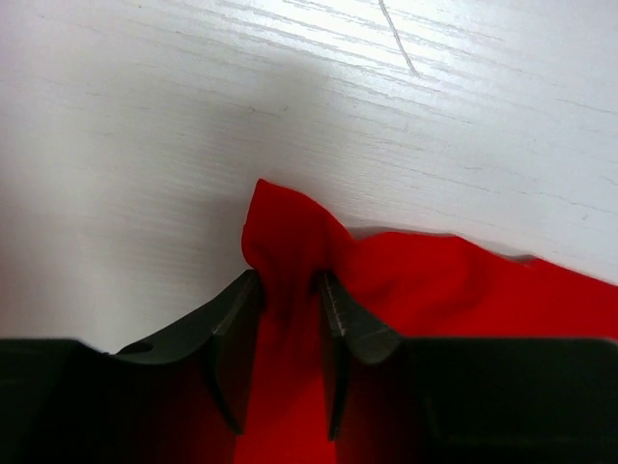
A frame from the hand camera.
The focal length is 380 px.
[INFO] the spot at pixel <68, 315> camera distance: 6.2 inches
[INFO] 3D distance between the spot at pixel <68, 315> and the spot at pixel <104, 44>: 4.2 inches
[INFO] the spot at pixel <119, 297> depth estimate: 6.1 inches
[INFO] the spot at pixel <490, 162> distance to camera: 5.3 inches
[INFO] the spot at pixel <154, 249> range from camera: 5.8 inches
